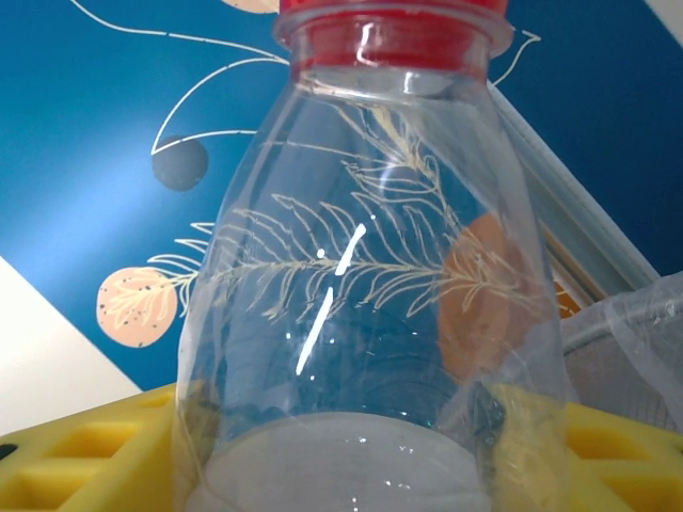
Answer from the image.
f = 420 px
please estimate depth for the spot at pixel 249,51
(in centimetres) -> Depth: 27.8 cm.
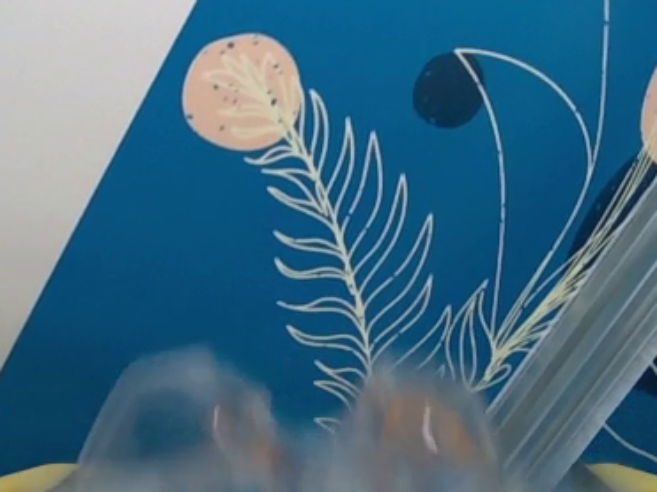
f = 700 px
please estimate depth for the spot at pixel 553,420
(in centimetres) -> Depth: 38.7 cm.
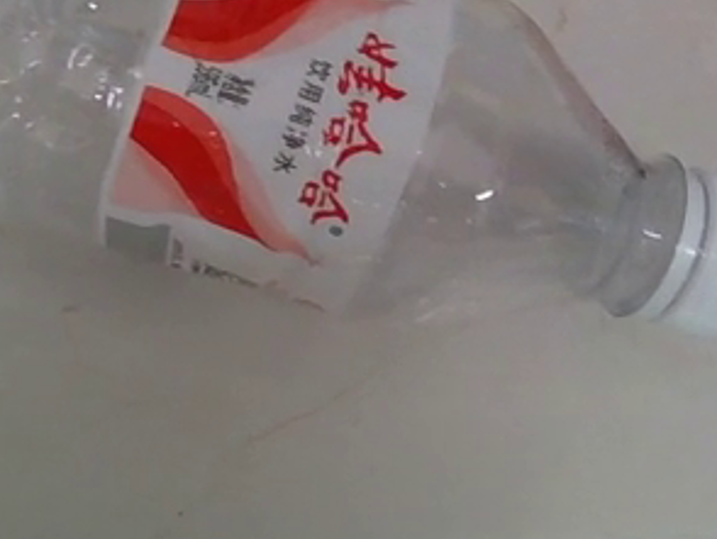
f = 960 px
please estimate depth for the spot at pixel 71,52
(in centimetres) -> Depth: 14.9 cm.
